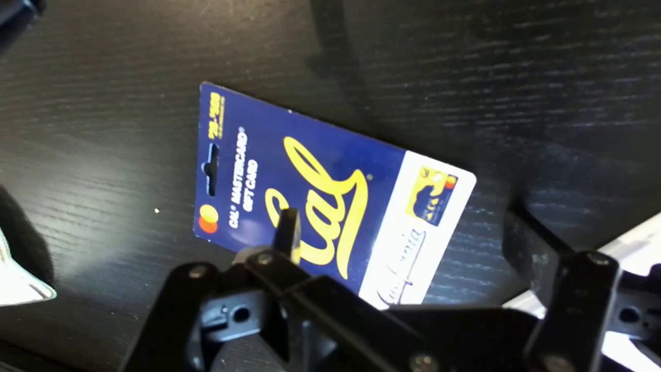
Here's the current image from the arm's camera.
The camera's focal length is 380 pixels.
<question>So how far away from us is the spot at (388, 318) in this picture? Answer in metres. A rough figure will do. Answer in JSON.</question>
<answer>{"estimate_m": 0.08}</answer>
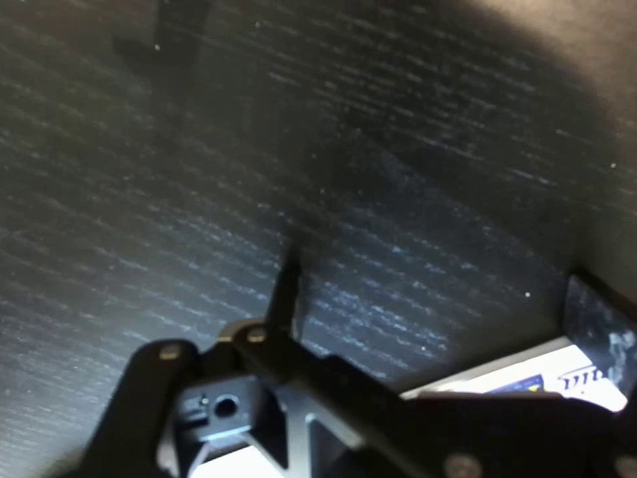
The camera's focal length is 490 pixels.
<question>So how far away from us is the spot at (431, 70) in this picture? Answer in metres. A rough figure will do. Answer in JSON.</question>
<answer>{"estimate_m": 0.13}</answer>
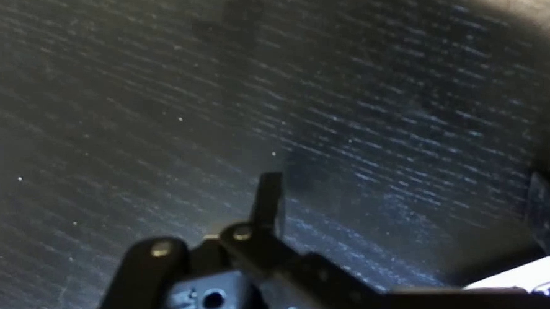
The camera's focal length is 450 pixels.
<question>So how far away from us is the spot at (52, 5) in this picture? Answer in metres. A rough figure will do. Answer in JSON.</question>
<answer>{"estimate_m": 0.17}</answer>
